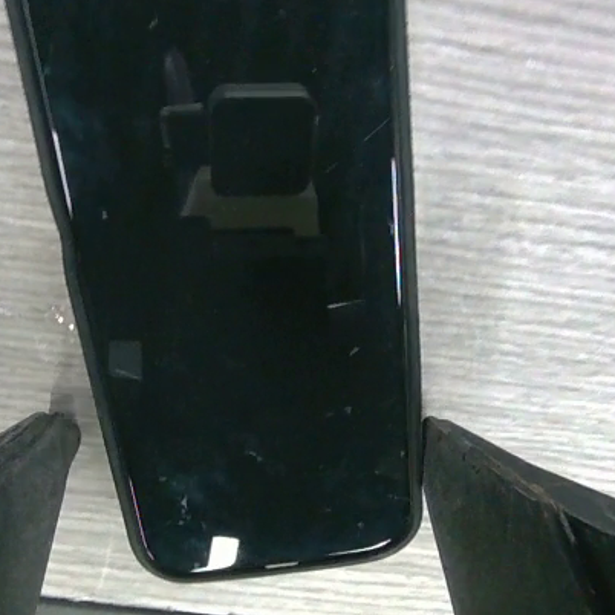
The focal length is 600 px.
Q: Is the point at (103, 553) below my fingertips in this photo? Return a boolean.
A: True.
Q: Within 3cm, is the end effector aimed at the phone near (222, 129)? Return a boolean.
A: False
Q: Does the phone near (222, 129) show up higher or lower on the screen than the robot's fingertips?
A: Higher.
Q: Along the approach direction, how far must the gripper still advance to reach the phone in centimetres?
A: 3.4cm.
